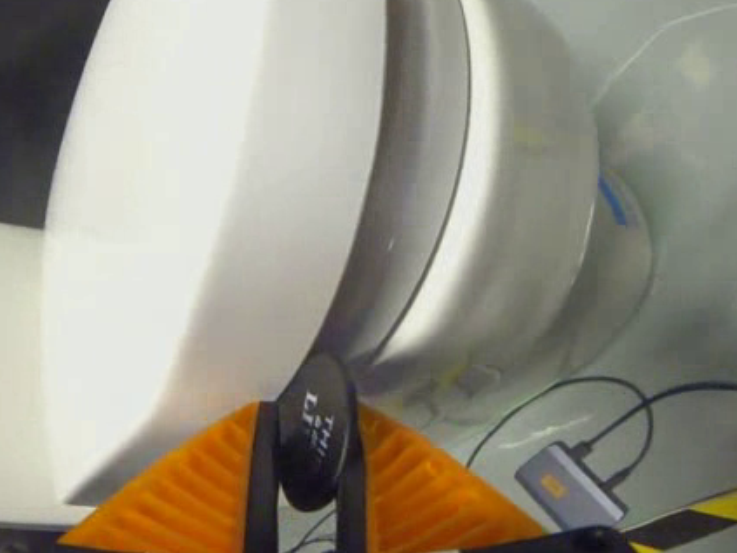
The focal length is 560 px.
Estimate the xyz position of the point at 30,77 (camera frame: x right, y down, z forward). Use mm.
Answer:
(-569, -360, 762)

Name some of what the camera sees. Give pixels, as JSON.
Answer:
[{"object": "bowl", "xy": [527, 208]}, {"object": "seat", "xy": [434, 138]}, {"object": "small grey box", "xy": [568, 485]}]

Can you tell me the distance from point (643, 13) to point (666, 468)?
44.3cm

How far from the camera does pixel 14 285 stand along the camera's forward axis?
0.475 metres

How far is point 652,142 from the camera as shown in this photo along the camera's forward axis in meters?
0.404

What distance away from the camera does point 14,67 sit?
28.64 inches

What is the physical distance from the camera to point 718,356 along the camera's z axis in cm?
34.6

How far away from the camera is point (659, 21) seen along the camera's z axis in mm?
409

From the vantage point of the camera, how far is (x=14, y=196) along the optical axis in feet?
3.159

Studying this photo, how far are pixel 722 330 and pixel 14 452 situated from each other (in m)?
0.551

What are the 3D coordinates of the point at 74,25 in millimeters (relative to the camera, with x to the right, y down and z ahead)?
(-472, -444, 721)

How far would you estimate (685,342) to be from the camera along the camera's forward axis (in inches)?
14.50

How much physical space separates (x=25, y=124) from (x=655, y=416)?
103.8cm

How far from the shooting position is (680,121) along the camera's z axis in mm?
388

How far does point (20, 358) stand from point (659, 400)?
0.522m
